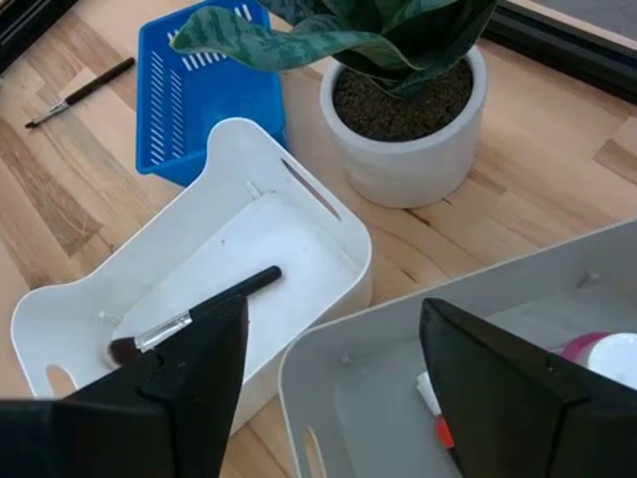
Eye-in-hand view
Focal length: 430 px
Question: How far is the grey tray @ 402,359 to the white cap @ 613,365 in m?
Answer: 0.124 meters.

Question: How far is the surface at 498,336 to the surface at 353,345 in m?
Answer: 0.165 meters.

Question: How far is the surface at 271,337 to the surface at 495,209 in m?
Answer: 0.171 meters.

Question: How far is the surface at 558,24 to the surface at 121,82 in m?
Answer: 0.386 meters.

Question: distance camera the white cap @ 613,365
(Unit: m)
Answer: 0.154 meters.

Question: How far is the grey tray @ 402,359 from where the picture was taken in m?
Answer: 0.263 meters.

